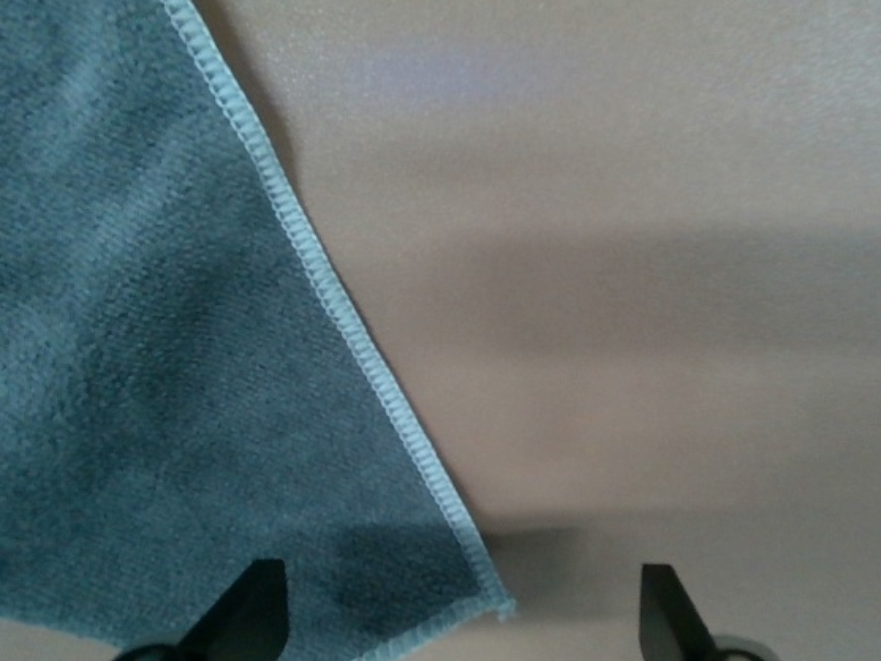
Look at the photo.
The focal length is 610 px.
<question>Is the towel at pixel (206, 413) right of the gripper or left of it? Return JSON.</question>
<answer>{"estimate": "left"}</answer>
